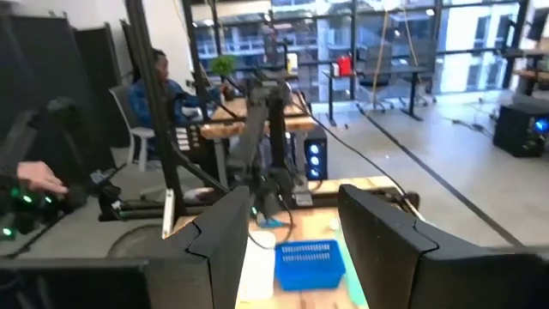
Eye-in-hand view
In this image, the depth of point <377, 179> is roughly 1.05 metres.
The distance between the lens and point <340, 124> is 4.44 metres.
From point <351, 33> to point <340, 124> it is 1.47 metres.
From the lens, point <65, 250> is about 2.12 metres away.
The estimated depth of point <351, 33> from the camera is 4.42 metres.
